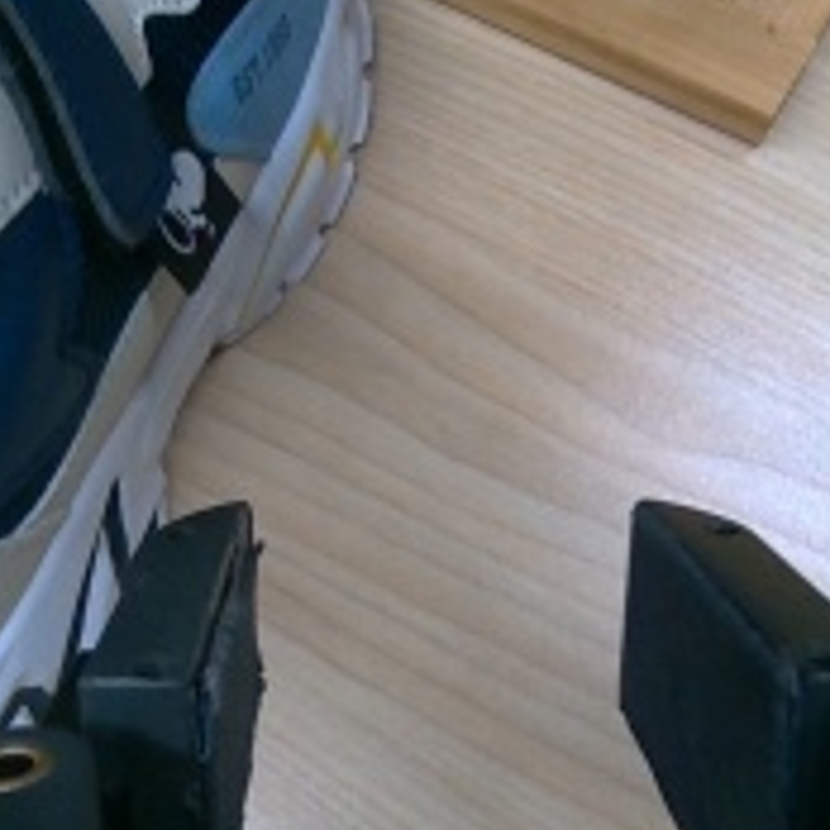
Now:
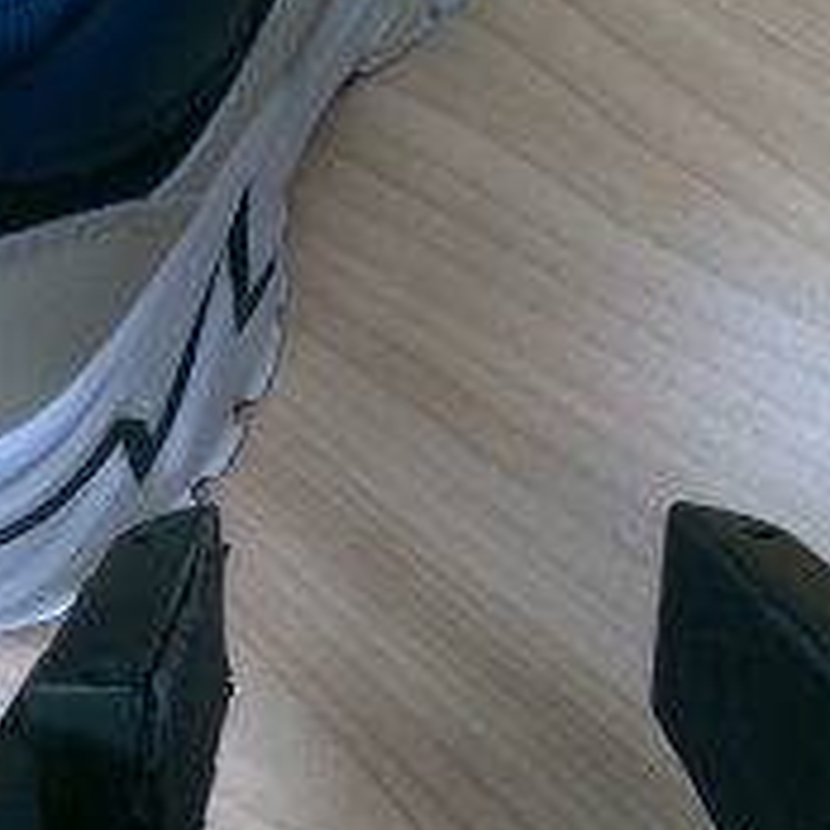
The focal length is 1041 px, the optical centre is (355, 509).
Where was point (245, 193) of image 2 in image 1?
[114, 484]
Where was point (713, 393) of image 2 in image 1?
[538, 601]
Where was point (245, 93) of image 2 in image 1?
[95, 425]
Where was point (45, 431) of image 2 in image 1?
out of view
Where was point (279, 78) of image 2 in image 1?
[131, 394]
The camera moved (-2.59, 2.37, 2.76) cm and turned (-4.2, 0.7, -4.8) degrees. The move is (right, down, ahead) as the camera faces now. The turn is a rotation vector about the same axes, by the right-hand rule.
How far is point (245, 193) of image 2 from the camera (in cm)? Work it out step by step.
Same point in image 1: (114, 484)
Lens distortion: small
With the camera's turn undone = (114, 484) rotated by (4.2, -0.7, 4.8) degrees = (105, 386)
Disparity in y = 386 - 193 = 193 px
Pixels from centre = 386 - 509 = -123 px
Depth = (focal length × move down - pixels from centre × move ahead) / disparity = (1041 × 2.37 - (-123) × 2.76) / 193 = (2467.17 - (-339.48)) / 193 = 2806.65 / 193 = 14.5 cm
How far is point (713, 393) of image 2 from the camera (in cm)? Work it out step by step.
Same point in image 1: (538, 601)
Lens distortion: small
With the camera's turn undone = (538, 601) rotated by (4.2, -0.7, 4.8) degrees = (519, 539)
Disparity in x = 519 - 713 = -194 px
Pixels from centre = 519 - 355 = 164 px
Depth = (focal length × move right - pixels from centre × move ahead) / disparity = (1041 × (-2.59) - 164 × 2.76) / (-194) = (-2696.19 - 452.64) / (-194) = -3148.83 / (-194) = 16.2 cm
